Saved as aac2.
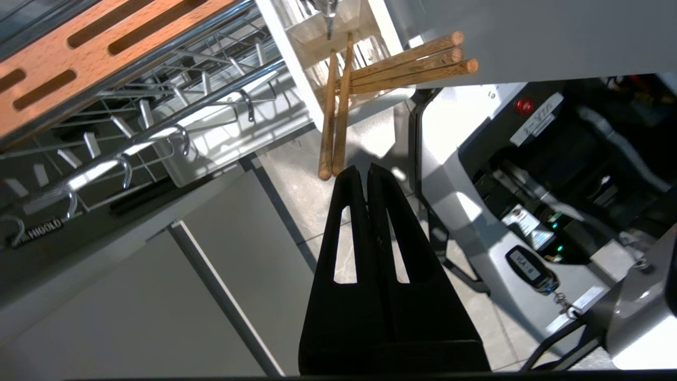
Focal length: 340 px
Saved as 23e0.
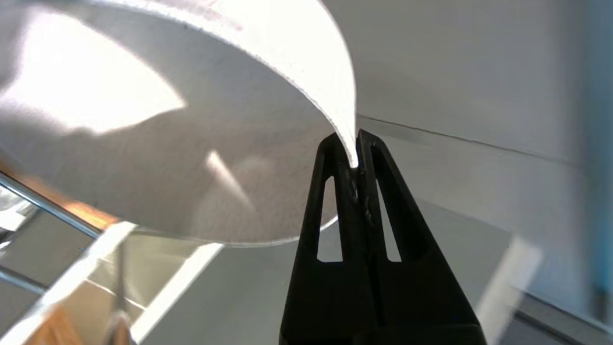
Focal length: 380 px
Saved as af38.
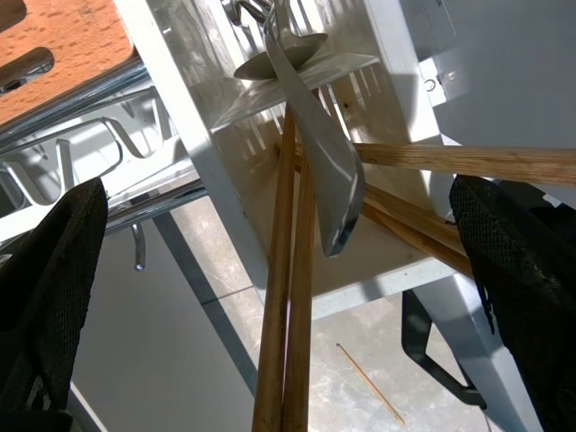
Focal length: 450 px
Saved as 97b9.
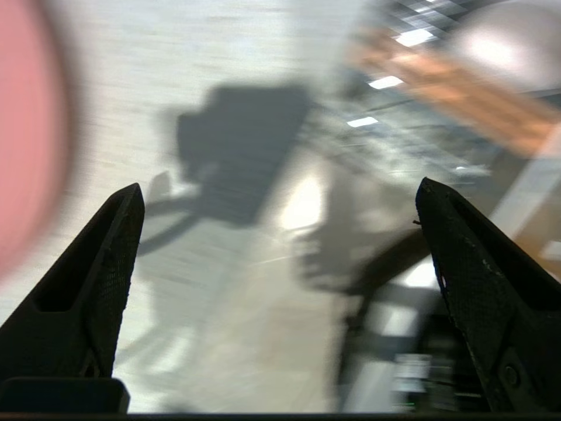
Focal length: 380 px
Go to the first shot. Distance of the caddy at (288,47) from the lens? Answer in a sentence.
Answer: That's 0.239 m.
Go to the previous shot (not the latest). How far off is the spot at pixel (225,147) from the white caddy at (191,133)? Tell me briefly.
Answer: ~0.014 m
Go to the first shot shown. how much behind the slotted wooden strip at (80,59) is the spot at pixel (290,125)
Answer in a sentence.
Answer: That's about 0.446 m.
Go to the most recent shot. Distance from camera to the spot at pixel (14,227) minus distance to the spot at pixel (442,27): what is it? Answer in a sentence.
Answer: The gap is 0.034 m.
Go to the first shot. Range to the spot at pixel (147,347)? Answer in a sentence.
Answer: The depth is 0.348 m.
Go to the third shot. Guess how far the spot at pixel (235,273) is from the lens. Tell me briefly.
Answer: Approximately 0.823 m.
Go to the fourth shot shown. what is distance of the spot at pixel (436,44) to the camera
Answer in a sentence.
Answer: The depth is 0.156 m.
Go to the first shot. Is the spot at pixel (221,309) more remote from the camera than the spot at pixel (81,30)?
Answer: Yep.
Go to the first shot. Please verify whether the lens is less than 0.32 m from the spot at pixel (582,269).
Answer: Nope.
